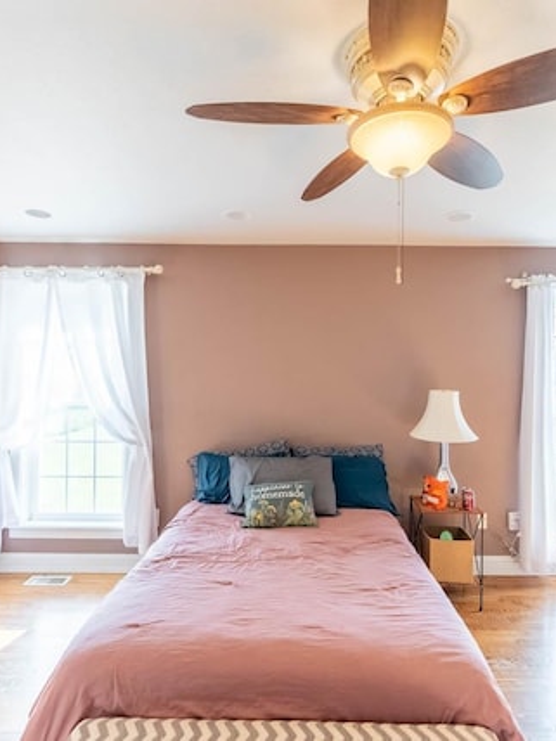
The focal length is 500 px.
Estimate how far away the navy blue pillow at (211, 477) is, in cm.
331.1
